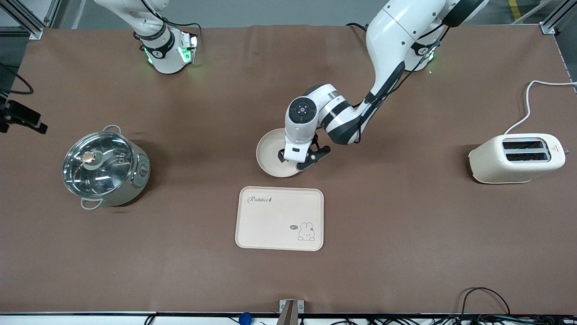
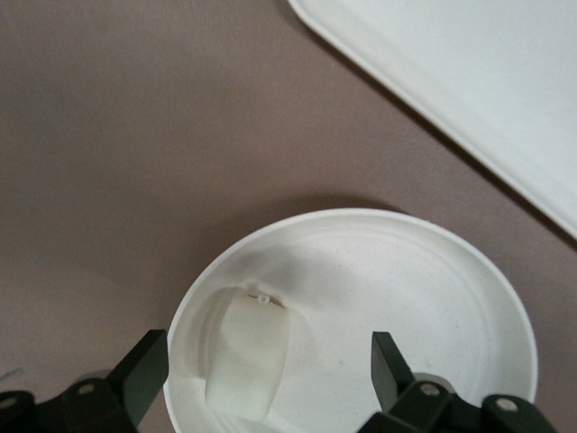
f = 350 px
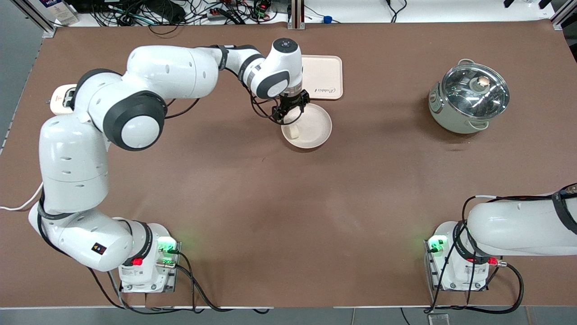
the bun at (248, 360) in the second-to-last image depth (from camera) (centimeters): 17.3
